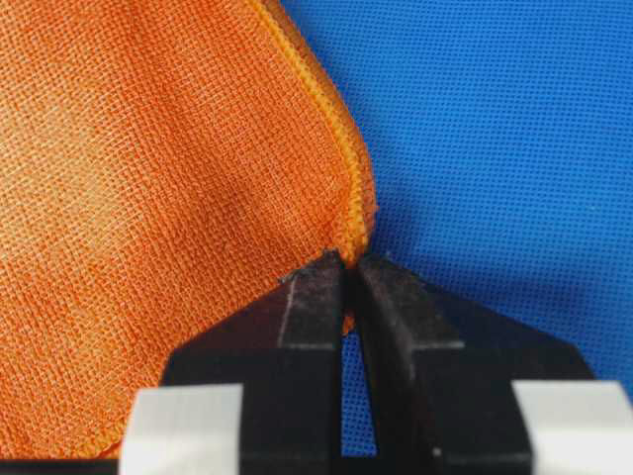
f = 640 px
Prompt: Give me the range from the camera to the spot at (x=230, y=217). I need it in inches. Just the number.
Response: 6.6

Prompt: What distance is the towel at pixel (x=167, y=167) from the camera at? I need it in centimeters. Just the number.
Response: 16.8

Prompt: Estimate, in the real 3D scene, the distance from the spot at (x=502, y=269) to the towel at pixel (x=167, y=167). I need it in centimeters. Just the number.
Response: 8.9

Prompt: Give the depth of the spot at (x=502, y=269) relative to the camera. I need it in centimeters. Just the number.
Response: 15.4

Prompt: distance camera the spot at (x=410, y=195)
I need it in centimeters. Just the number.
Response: 16.0

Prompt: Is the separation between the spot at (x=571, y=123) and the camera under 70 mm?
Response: no

